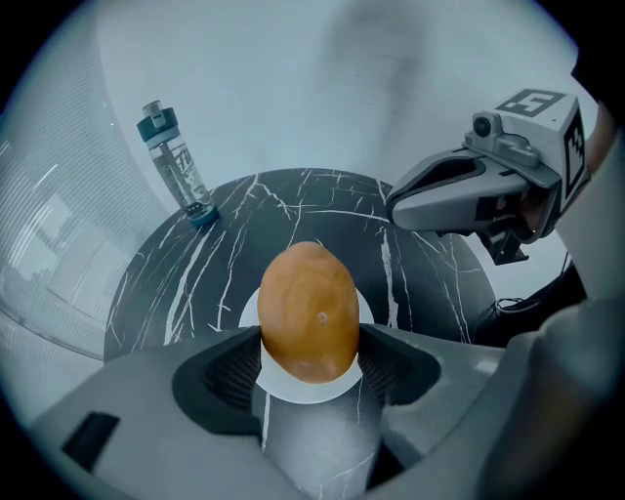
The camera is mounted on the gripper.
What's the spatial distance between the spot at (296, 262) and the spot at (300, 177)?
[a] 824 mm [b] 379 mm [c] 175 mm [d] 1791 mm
b
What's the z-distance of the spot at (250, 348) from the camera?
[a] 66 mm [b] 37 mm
a
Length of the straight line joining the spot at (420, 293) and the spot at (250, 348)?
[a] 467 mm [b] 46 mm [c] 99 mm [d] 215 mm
d
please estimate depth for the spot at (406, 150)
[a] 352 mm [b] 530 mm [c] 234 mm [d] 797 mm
a
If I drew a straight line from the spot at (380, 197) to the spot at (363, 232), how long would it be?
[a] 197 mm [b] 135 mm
b
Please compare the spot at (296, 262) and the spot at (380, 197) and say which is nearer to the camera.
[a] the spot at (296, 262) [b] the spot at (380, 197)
a
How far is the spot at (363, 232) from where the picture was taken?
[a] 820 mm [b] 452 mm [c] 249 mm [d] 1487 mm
c
